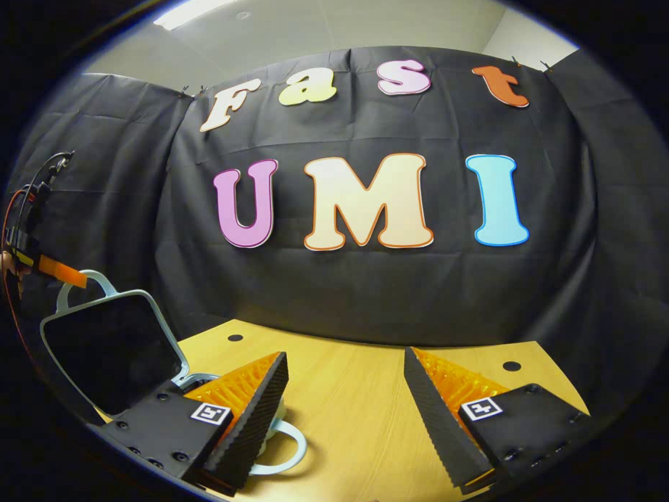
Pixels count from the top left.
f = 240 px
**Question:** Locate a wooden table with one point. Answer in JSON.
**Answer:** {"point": [354, 413]}

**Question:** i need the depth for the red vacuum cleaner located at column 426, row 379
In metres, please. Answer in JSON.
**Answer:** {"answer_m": null}

